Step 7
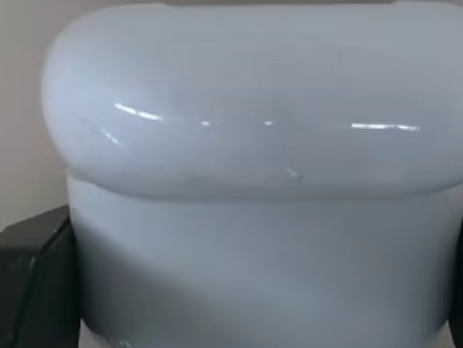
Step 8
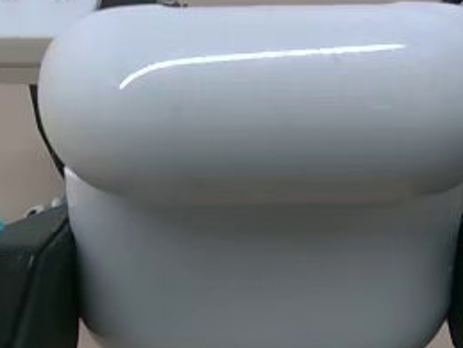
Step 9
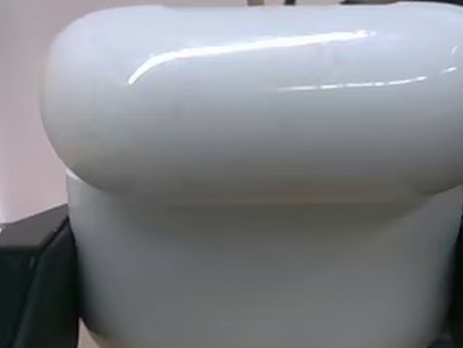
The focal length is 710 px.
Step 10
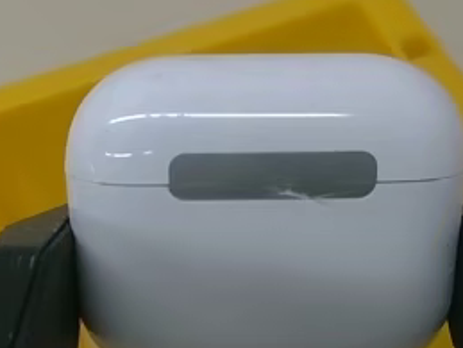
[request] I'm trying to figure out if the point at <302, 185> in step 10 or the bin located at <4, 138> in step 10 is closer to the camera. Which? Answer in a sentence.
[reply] Of the bin located at <4, 138> in step 10 and the point at <302, 185> in step 10, the one nearer the lens is the point at <302, 185> in step 10.
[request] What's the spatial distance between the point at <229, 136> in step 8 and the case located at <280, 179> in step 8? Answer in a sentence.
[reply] Measured in 3D, the distance from the point at <229, 136> in step 8 to the case located at <280, 179> in step 8 is 0.007 meters.
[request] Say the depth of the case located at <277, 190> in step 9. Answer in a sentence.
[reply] The z-distance from the camera to the case located at <277, 190> in step 9 is 0.077 meters.
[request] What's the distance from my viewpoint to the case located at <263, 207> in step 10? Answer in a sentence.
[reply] The case located at <263, 207> in step 10 has a depth from the camera of 0.082 meters.
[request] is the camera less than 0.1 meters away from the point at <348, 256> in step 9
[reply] Yes
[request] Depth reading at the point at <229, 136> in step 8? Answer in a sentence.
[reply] The point at <229, 136> in step 8 appears at a camera distance of 0.071 meters.
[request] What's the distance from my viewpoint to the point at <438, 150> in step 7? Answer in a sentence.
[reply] The photo places the point at <438, 150> in step 7 at a depth of 0.072 meters.
